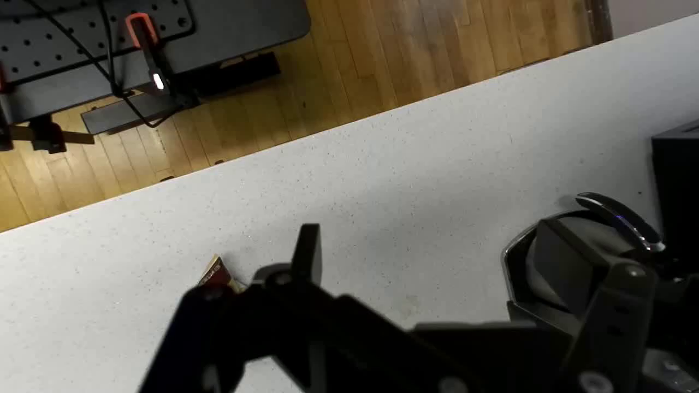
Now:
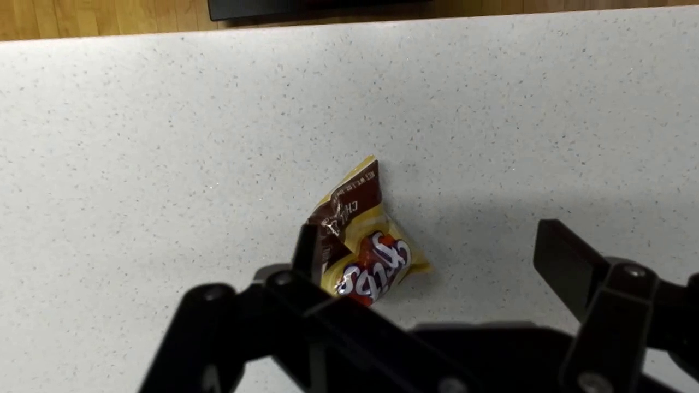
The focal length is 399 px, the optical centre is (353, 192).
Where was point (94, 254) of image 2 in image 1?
[44, 375]
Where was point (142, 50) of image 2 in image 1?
[43, 230]
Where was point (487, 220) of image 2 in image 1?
hidden
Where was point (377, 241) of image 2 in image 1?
hidden
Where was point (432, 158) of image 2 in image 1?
[259, 239]
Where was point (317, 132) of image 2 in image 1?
[180, 246]
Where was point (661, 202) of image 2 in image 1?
[404, 223]
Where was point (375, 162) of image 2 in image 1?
[219, 258]
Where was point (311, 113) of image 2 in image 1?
[172, 236]
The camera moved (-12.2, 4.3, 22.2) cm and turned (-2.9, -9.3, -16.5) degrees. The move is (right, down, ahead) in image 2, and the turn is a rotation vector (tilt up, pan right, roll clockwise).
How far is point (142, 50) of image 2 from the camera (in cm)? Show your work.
Same point in image 1: (43, 230)
Lens distortion: small
Without the rotation = (43, 230) rotated by (2.9, 9.3, 16.5) degrees = (139, 135)
Shift in y = 135 - 50 = 85 px
Pixels from centre = 135 - 192 = -57 px
Depth = (focal length * move down - pixels from centre * move ahead) / shift = (399 * 4.3 - (-57) * 22.2) / 85 = (1715.7 - (-1265.4)) / 85 = 2981.1 / 85 = 35.1 cm
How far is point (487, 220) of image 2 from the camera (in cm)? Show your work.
Same point in image 1: hidden, so can't triangulate
Depth: about 37.2 cm
